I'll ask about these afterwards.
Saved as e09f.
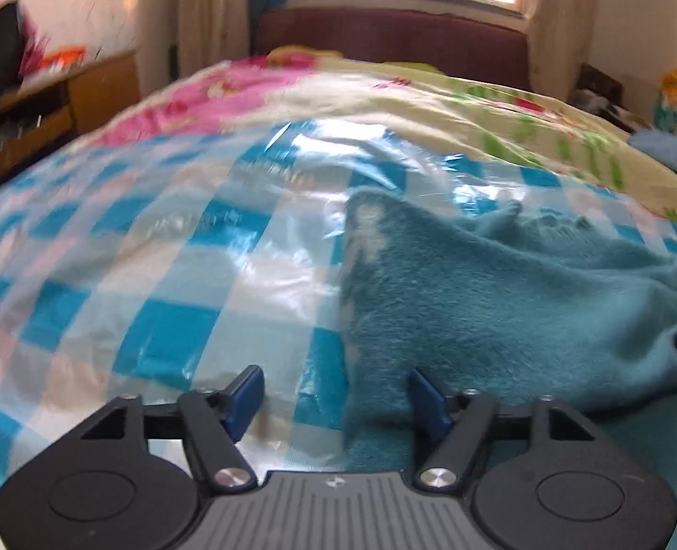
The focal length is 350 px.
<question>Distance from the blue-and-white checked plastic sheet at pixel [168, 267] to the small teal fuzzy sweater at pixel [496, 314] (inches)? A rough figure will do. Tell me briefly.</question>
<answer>Roughly 8 in in a straight line.</answer>
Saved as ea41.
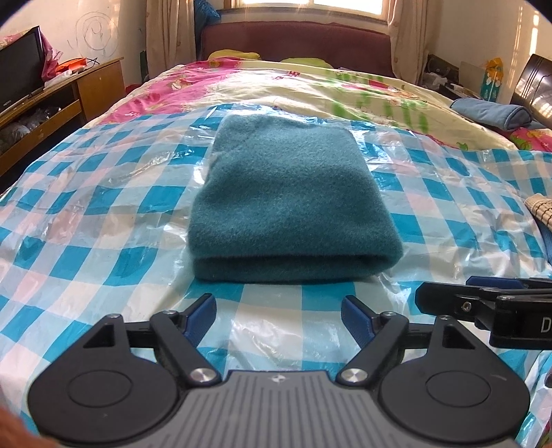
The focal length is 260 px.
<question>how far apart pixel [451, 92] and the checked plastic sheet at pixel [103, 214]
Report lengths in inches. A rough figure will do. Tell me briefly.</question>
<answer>Around 78 in.</answer>
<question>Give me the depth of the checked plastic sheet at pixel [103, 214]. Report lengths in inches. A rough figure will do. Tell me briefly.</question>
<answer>Depth: 12 in.</answer>
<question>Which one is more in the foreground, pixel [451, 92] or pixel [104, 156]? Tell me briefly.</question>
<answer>Looks like pixel [104, 156].</answer>
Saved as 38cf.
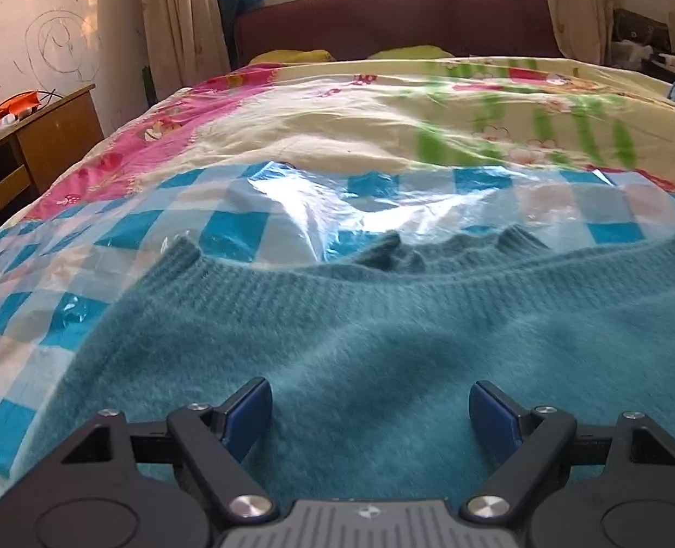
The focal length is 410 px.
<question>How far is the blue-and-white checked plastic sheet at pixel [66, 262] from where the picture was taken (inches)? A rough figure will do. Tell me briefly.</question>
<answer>Roughly 13 in from the viewpoint.</answer>
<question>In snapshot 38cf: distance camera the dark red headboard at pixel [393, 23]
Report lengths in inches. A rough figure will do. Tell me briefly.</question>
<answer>64 in from the camera.</answer>
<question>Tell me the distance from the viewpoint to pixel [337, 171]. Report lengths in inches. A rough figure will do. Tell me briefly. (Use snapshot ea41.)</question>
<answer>Looks like 10 in.</answer>
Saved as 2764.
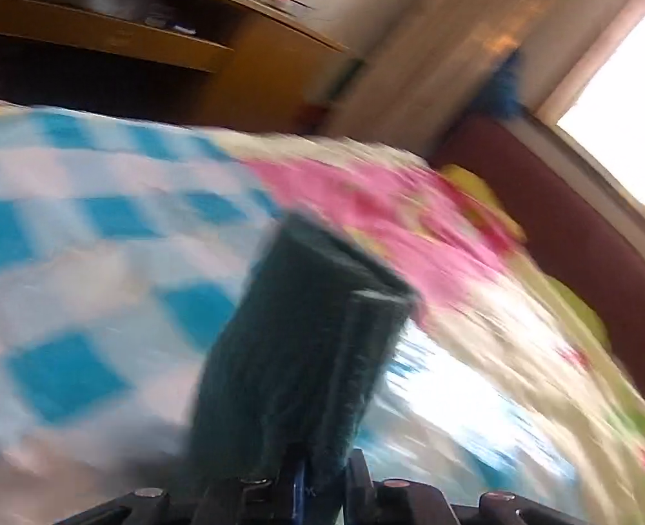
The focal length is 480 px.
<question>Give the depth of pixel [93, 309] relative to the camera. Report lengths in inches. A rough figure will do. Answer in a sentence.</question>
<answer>It's 10 in away.</answer>
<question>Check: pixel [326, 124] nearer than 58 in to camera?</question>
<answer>no</answer>
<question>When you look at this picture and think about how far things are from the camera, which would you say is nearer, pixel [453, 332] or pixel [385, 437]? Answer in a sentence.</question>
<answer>That would be pixel [385, 437].</answer>
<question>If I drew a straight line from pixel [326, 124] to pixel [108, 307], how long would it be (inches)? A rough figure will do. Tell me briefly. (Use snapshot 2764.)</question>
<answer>Somewhere around 77 in.</answer>
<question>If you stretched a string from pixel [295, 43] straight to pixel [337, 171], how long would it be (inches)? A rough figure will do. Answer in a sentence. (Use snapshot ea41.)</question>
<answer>That's roughly 78 in.</answer>
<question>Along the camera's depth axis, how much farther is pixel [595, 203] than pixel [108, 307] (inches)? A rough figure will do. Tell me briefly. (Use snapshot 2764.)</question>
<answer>by 65 in</answer>
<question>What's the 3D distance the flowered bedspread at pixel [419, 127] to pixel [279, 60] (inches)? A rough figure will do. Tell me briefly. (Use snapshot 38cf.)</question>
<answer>Roughly 57 in.</answer>
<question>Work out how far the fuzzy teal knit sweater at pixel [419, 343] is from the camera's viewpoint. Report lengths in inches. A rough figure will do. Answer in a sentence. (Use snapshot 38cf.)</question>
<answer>Its depth is about 7 in.</answer>
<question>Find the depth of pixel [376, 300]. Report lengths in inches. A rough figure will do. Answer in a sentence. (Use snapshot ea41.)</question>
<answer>I'd say 9 in.</answer>
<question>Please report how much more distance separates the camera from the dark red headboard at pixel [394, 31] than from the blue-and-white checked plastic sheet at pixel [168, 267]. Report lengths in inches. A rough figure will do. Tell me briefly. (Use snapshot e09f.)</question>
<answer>by 53 in</answer>
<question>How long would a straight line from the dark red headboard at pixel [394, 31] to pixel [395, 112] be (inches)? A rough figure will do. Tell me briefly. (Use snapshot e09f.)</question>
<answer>Looks like 60 in.</answer>
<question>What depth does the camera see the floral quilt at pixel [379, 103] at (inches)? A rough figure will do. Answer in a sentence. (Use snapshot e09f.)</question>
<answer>I'd say 20 in.</answer>
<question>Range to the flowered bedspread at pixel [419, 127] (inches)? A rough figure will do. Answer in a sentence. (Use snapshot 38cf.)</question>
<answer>I'd estimate 18 in.</answer>
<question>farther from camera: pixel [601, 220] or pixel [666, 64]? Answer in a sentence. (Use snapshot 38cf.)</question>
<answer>Pixel [666, 64] is the farther one.</answer>
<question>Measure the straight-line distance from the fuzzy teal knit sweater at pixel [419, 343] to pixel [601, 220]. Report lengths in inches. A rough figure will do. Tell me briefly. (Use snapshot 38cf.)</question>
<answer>Somewhere around 9 in.</answer>
